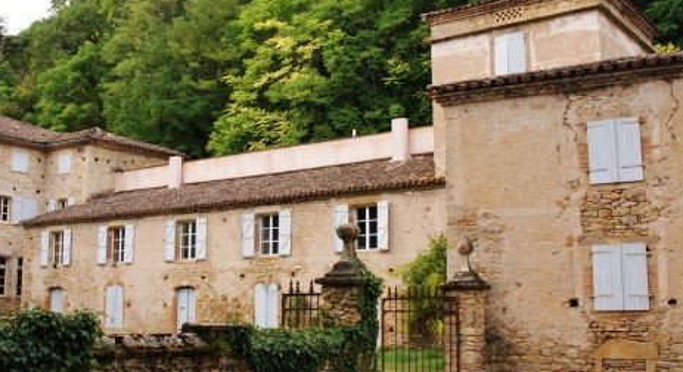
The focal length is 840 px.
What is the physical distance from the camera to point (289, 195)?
984 inches

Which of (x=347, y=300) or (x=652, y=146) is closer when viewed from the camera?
(x=347, y=300)

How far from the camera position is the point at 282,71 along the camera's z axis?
3701 cm

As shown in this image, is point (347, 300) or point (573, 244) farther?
point (573, 244)

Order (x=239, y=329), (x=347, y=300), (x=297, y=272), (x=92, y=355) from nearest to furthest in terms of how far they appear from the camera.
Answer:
(x=92, y=355) → (x=239, y=329) → (x=347, y=300) → (x=297, y=272)

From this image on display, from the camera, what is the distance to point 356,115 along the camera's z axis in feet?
116

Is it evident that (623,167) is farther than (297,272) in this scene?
No

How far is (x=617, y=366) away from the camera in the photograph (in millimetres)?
14870

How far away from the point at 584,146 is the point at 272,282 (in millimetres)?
12307

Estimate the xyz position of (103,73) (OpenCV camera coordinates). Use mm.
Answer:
(-13614, -6473, 47275)

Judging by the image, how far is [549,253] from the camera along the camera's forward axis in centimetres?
1555

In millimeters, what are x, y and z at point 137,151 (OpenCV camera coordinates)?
(-8702, -1480, 35433)

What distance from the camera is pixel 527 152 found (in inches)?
631

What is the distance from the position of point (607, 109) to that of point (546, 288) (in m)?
3.40

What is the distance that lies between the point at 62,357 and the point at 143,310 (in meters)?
22.0

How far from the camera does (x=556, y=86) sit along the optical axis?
52.4ft

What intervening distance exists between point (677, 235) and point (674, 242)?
0.44 ft

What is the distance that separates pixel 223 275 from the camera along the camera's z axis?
26.5 m

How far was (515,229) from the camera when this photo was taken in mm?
15847

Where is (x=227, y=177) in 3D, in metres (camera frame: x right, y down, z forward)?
(-4.09, -0.29, 30.09)

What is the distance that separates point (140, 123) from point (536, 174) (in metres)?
29.3

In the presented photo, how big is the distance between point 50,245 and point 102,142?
4.83 meters

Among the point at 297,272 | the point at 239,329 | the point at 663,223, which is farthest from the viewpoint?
the point at 297,272
